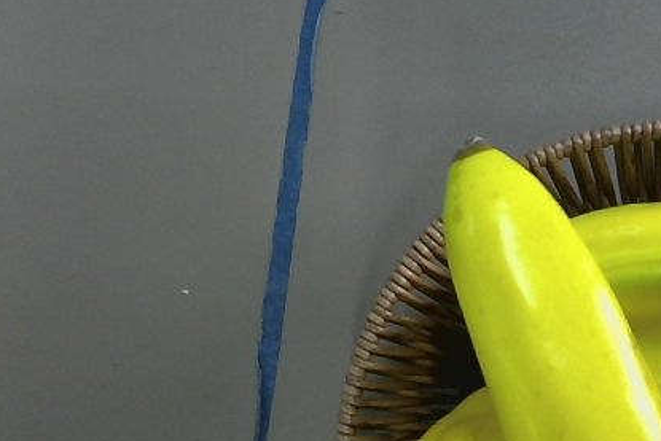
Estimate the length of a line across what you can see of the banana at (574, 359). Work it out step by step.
Real size ≈ 3.8 cm
Edges: (490, 389), (633, 339)
Size in pixels = √((633 - 490)² + (389 - 339)²) = 151 px
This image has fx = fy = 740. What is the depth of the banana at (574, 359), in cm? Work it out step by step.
Distance = focal length · real size / size in pixels = 740 · 3.8 / 151 = 18.6 cm
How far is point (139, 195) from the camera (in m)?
0.34
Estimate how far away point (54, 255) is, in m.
0.34
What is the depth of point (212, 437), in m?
0.31
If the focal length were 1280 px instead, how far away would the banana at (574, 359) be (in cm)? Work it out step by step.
Distance = focal length · real size / size in pixels = 1280 · 3.8 / 151 = 32.2 cm
